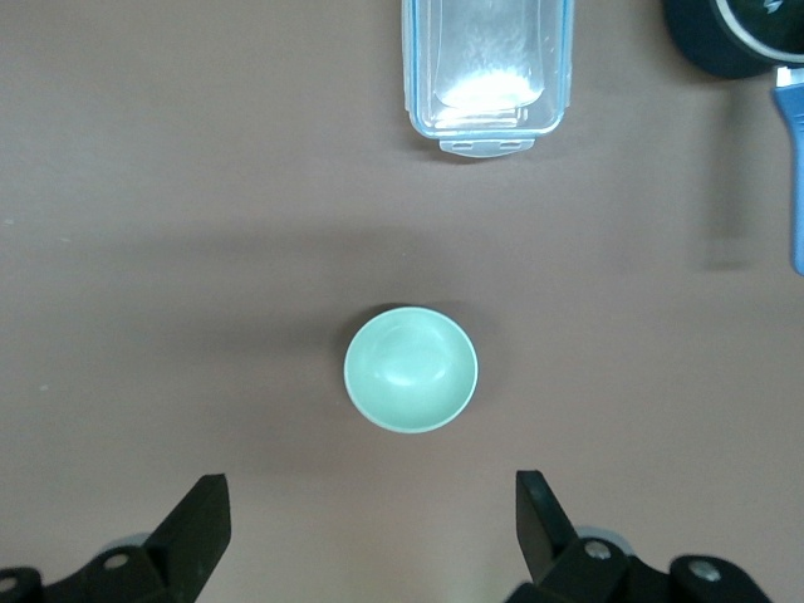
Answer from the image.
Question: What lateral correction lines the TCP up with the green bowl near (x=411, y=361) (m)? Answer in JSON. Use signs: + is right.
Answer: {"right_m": 0.021}

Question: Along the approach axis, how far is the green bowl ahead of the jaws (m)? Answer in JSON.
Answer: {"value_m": 0.359}

